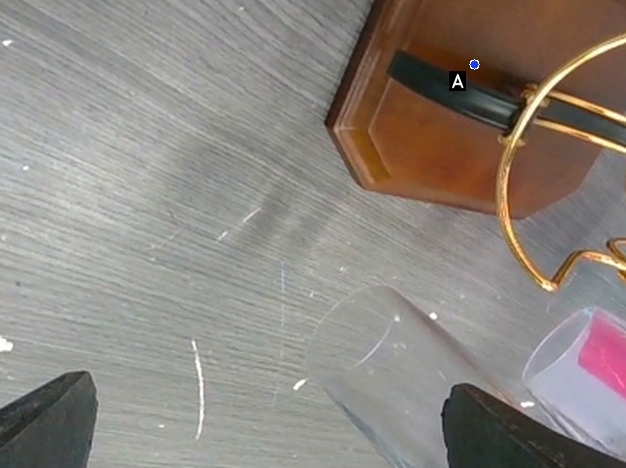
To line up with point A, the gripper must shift right.
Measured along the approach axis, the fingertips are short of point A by 20.3 cm.
